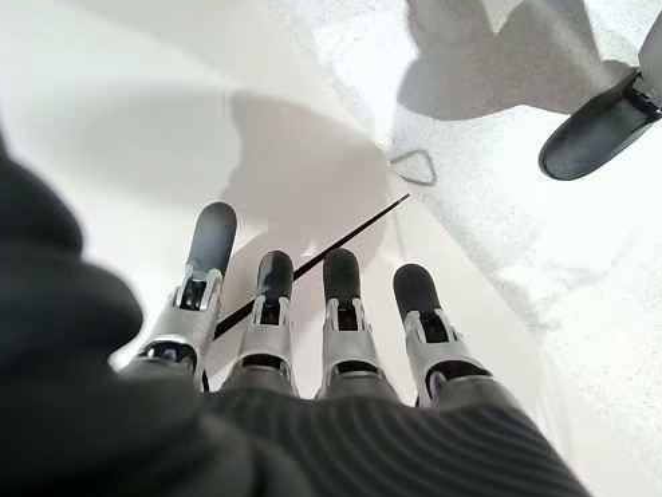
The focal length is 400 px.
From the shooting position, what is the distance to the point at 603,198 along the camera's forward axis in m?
0.529

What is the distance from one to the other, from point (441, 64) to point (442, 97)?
0.039m

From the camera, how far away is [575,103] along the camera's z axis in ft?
1.698

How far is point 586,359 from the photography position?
1.876ft

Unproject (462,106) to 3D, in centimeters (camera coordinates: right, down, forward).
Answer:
(16.6, -18.2, 55.1)

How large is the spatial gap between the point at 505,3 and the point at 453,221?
262 millimetres

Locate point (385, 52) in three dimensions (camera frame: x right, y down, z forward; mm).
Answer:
(69, -260, 560)

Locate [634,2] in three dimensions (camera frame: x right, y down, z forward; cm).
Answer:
(32.3, -26.4, 48.0)

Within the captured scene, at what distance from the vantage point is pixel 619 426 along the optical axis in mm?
578

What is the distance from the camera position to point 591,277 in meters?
0.551

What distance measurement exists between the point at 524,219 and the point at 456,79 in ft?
0.655

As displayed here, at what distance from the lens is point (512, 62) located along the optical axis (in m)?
0.526

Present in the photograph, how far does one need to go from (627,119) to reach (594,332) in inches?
10.41

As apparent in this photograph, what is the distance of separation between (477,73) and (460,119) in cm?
5.6

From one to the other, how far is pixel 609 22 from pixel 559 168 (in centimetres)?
16.0

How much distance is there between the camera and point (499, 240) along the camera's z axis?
57.1 centimetres

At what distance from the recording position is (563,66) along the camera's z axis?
1.681ft

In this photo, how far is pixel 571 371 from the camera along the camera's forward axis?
1.900ft
